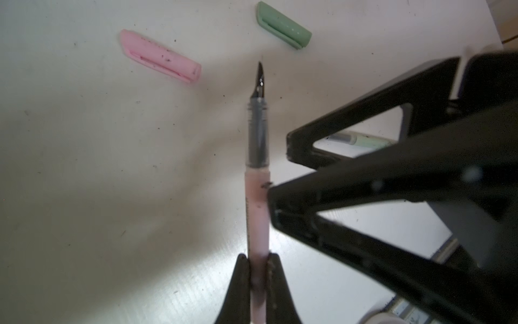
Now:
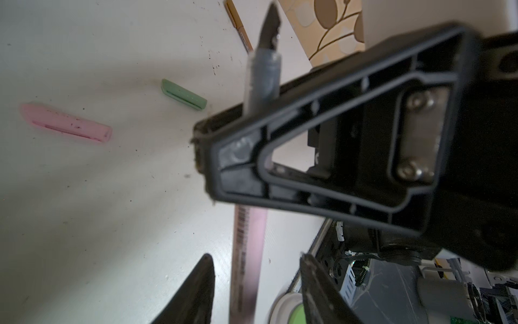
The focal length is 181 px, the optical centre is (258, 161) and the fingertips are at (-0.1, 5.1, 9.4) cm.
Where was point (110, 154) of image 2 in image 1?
[198, 97]
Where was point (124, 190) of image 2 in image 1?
[209, 141]
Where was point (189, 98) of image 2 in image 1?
[289, 31]
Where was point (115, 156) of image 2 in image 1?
[202, 99]
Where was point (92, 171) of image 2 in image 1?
[179, 114]
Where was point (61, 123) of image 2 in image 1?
[154, 54]
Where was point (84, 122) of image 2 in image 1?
[173, 54]
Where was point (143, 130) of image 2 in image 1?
[232, 71]
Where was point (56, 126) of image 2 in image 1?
[149, 58]
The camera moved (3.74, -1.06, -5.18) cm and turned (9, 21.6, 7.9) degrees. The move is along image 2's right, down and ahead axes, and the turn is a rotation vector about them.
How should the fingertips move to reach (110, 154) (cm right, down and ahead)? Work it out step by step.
In image 1: (198, 97)
Lens distortion: small, but non-square pixels can throw off triangulation
Depth ≈ 17.9 cm
Right of the camera = (x - centre x) · depth / focal length = (110 - 258) · 17.9 / 181 = -14.6 cm
Down from the camera = (y - centre y) · depth / focal length = (154 - 161) · 17.9 / 181 = -0.7 cm
Offset = (right, down, depth) - fingertips = (-14.6, -0.7, 17.9) - (-0.1, 5.1, 9.4) = (-14.5, -5.8, 8.5) cm
If I closed now, would that point be between the fingertips? no
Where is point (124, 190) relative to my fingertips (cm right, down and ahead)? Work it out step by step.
In image 1: (209, 141)
Lens distortion: small
Without the rotation = (209, 141) rotated by (-9, -21.6, -7.9) degrees = (122, 182)
Parallax in y = 182 - 190 = -8 px, too small to triangulate
Depth ≈ 17.8 cm
Right of the camera ≈ -13.2 cm
Down from the camera ≈ 2.7 cm
Offset = (right, down, depth) - fingertips = (-13.2, 2.7, 17.8) - (-0.1, 5.1, 9.4) = (-13.1, -2.4, 8.4) cm
If I closed now, would that point be between the fingertips? no
